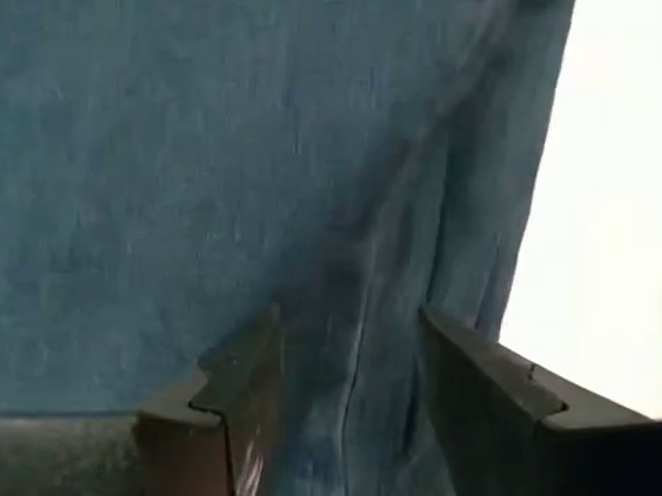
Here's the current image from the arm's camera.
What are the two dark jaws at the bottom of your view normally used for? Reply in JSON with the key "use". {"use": "gripping and holding objects"}
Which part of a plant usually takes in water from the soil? The roots usually take in water from the soil.
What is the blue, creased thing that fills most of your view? It is a piece of blue fabric that looks like denim, possibly a garment.
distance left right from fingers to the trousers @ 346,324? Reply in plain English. For the fingers to line up with the trousers @ 346,324, the hand should shift 0.2 cm right.
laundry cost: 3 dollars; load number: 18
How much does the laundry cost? The laundry costs 3 dollars.
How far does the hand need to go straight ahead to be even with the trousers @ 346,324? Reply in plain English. The forward distance from the fingertips along the tool axis to the trousers @ 346,324 is 1.9 cm.
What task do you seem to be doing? Handling or folding cloth
